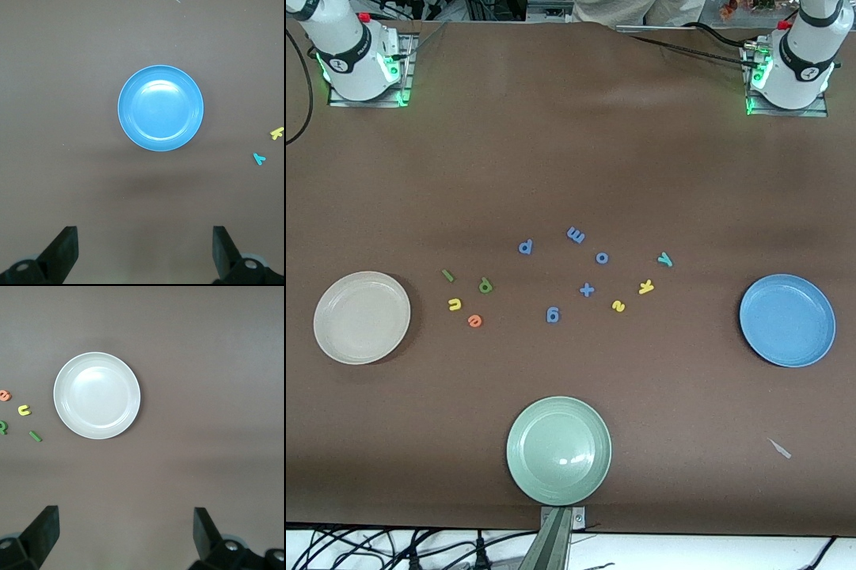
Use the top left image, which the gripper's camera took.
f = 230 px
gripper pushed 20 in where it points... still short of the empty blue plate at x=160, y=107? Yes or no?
no
